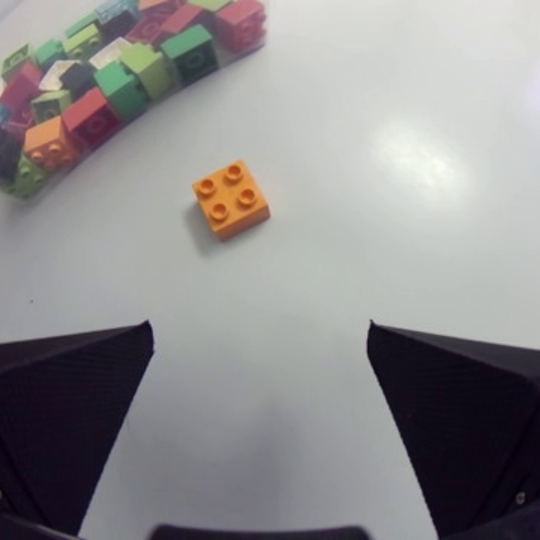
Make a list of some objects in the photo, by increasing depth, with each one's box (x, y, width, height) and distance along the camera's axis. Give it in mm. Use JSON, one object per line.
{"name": "green toy brick", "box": [34, 39, 32, 35], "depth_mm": 127}
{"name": "green toy brick", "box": [63, 24, 41, 38], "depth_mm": 138}
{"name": "red toy brick", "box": [124, 12, 46, 33], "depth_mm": 156}
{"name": "black toy brick", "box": [60, 63, 36, 37], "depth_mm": 157}
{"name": "green toy brick", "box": [30, 90, 42, 33], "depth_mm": 157}
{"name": "red toy brick", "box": [160, 4, 53, 36], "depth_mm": 163}
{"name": "orange toy brick", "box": [192, 160, 78, 80], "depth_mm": 176}
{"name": "orange toy brick", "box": [22, 116, 58, 55], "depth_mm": 181}
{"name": "green toy brick", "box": [120, 42, 52, 58], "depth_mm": 185}
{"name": "green toy brick", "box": [94, 62, 53, 60], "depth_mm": 188}
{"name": "red toy brick", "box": [62, 88, 58, 60], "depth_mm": 191}
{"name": "green toy brick", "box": [0, 154, 50, 46], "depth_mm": 194}
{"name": "red toy brick", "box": [216, 0, 50, 52], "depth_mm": 195}
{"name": "green toy brick", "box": [160, 24, 58, 62], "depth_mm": 196}

